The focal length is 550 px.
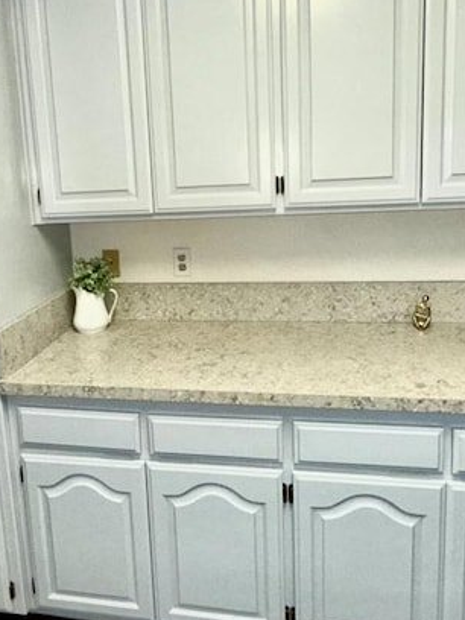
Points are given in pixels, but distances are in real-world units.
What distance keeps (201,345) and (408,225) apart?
2.81 ft

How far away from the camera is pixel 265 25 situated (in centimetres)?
164

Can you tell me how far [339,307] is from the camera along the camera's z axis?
2.13 meters

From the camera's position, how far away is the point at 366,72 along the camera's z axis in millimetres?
1655

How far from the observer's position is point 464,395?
1.53m

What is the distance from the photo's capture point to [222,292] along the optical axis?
216 centimetres

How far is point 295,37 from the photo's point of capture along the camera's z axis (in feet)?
5.38

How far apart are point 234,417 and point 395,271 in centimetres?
87

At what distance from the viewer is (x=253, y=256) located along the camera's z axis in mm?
2131

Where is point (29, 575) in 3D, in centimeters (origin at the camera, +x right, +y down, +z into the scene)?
(-68, 86, 186)

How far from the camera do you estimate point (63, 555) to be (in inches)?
71.7

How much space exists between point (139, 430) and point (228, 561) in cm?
48

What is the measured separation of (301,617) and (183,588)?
0.36 metres

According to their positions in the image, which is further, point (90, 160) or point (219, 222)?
point (219, 222)

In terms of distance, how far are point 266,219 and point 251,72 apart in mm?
572

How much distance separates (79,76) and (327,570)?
1698 mm

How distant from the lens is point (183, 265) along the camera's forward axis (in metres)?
2.17

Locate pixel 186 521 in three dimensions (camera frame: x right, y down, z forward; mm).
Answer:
(-151, 627, 1736)

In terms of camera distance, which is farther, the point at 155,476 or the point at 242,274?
the point at 242,274

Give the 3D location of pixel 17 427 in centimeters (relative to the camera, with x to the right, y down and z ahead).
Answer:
(-69, 36, 173)

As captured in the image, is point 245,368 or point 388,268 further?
point 388,268
